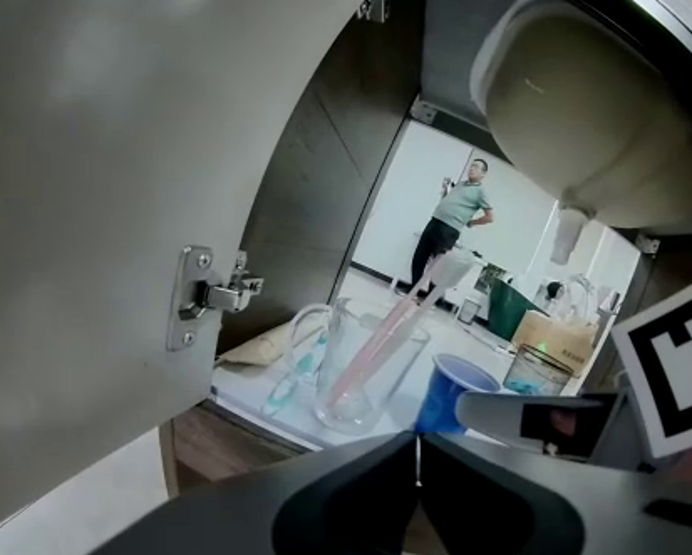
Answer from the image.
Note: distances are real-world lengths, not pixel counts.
The segment joining the point at x=351, y=215 and the point at x=553, y=267 has a length of 4143 millimeters.
Out of the point at x=305, y=183 and the point at x=469, y=230, the one further from the camera is the point at x=469, y=230.
The depth of the point at x=351, y=215 is 480 millimeters.
The estimated depth of the point at x=540, y=346 from the camera is 2057 millimeters.
Taking depth into account, the point at x=469, y=230 and the point at x=305, y=183 are 3834 millimeters apart.
Comparing how far the point at x=563, y=129 and the point at x=553, y=267 are from the camera, the nearer is the point at x=563, y=129.
The scene depth at the point at x=215, y=163 is 128 millimeters.
The point at x=540, y=346 lies at a distance from the point at x=215, y=163 of about 2918 millimeters.
